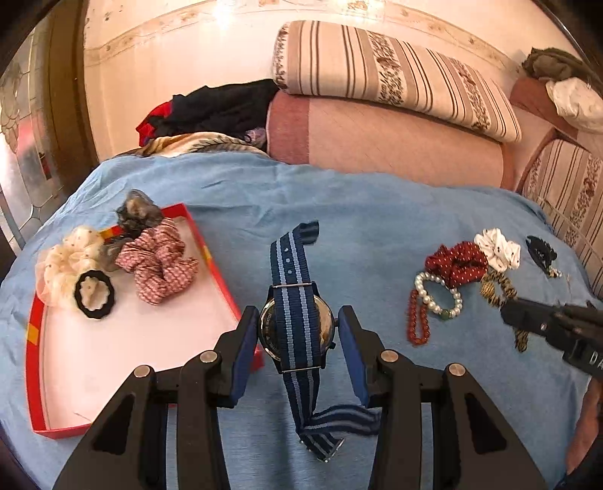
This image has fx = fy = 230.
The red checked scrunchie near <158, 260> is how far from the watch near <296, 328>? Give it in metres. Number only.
0.176
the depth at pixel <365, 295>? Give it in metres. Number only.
0.240
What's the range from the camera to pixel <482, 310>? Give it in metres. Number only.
0.225
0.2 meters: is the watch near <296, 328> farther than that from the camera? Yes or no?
No
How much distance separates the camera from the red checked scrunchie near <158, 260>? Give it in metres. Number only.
0.207
